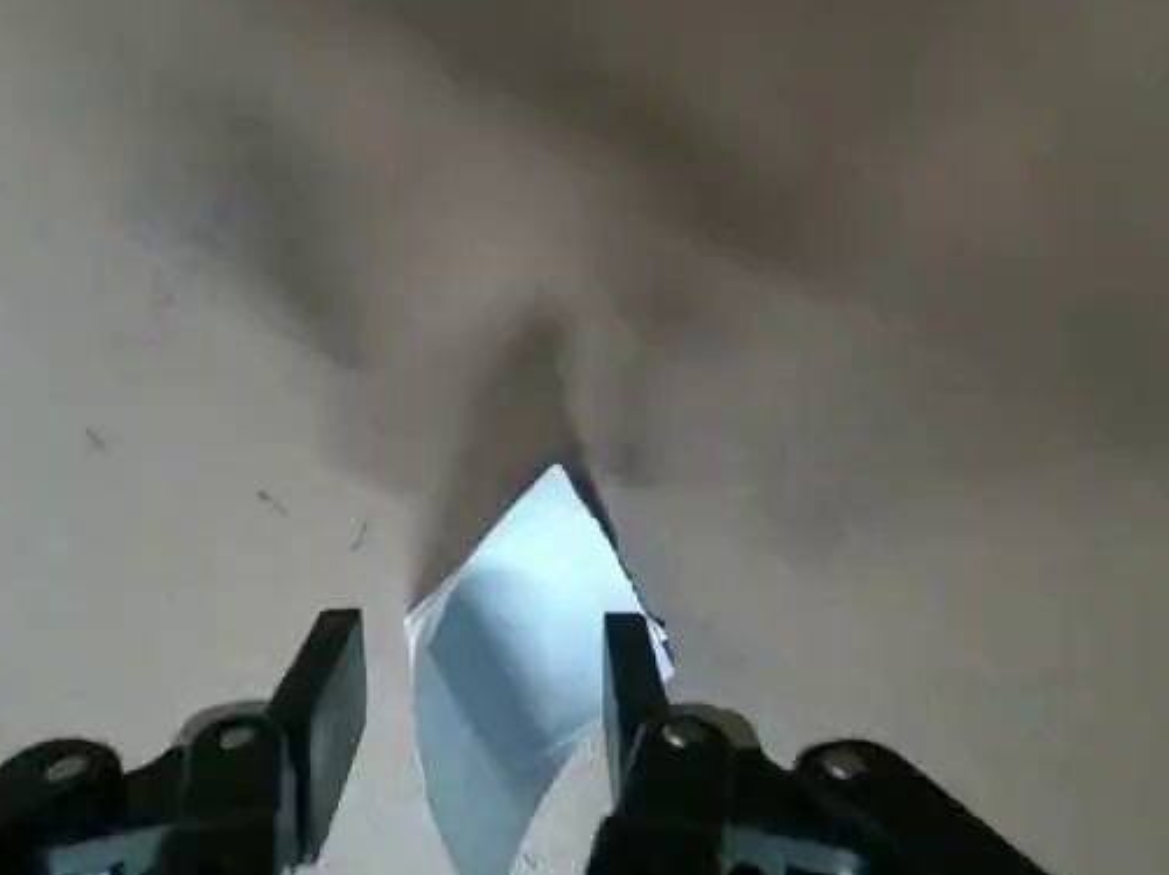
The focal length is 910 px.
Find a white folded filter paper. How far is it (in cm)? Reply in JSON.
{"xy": [509, 656], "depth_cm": 18.6}
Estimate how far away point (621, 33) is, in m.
0.16
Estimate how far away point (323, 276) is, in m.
0.17
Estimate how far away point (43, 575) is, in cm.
18.3
